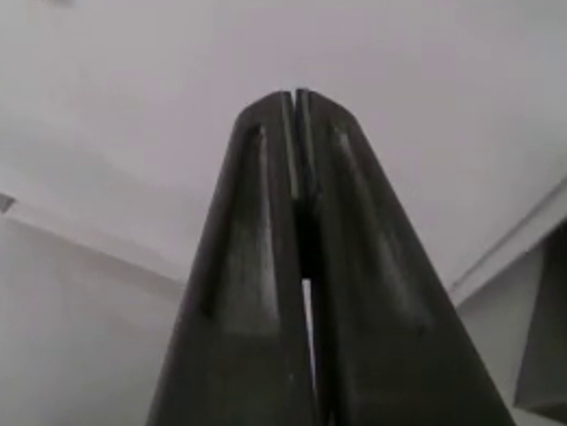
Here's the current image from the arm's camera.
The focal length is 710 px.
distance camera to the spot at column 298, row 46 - 31.9 centimetres
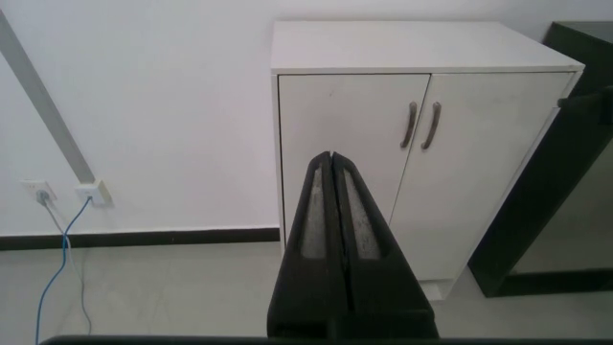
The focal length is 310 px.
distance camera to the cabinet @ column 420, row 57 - 58.9 centimetres
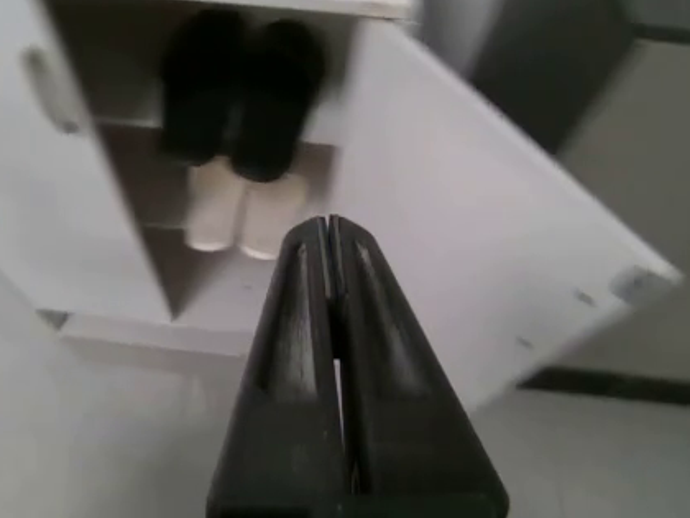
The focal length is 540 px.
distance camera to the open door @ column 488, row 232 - 45.0 centimetres
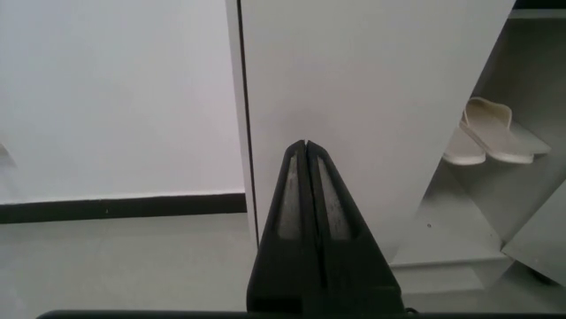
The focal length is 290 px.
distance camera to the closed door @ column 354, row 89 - 32.5 centimetres
